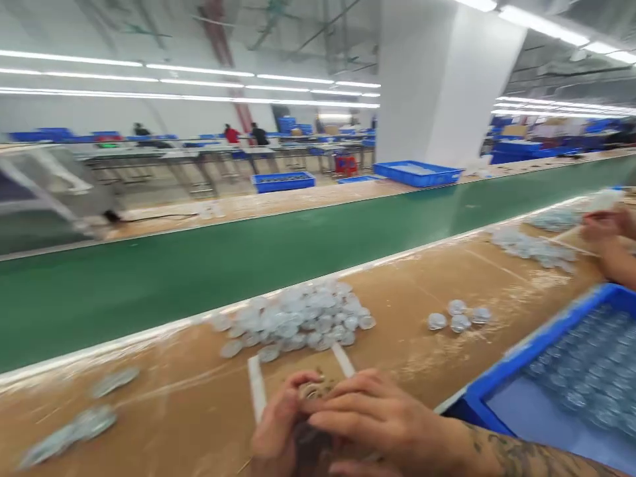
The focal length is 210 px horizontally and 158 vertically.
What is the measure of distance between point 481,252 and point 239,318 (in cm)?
75.4

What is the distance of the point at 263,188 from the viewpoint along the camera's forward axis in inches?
93.26

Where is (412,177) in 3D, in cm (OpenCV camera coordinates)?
(66.2, -57.1, 135.3)

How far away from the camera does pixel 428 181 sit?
51.54 inches

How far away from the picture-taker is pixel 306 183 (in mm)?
2211

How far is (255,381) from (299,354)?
8.5cm

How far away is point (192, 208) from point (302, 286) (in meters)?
0.932

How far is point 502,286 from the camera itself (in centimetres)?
49.9

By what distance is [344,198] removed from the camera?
121.5cm

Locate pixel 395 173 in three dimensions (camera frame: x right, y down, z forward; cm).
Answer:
(58.6, -65.2, 147.4)

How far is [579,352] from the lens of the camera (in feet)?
1.142

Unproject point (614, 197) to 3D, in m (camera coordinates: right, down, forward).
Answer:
(1.425, -0.266, 0.729)

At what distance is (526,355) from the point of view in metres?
0.322

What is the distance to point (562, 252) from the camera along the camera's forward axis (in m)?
0.562

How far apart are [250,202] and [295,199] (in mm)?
293

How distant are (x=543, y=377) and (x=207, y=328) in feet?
2.376

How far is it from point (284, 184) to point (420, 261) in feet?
6.716

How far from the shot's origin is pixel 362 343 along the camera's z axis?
418 mm
